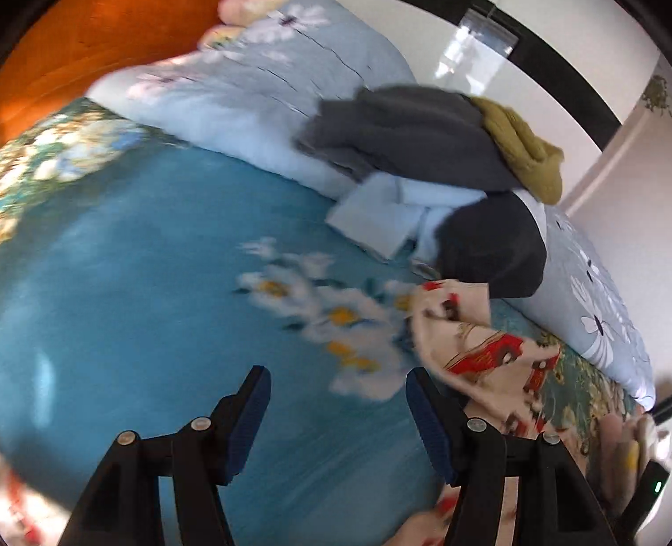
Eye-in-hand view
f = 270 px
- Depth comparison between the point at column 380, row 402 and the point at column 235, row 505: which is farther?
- Out of the point at column 380, row 402 and the point at column 235, row 505, the one further from the camera is the point at column 380, row 402.
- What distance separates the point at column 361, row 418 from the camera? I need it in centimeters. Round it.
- The depth of the point at column 361, row 418 is 18 cm.
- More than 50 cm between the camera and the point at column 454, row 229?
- no
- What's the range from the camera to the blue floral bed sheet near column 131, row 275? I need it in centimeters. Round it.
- The depth of the blue floral bed sheet near column 131, row 275 is 18 cm.
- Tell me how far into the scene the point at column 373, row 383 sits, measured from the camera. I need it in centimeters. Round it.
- The distance between the lens and the point at column 373, row 383 is 20 cm.
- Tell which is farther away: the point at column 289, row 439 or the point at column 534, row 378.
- Depth comparison of the point at column 289, row 439 and the point at column 534, row 378: the farther is the point at column 534, row 378.
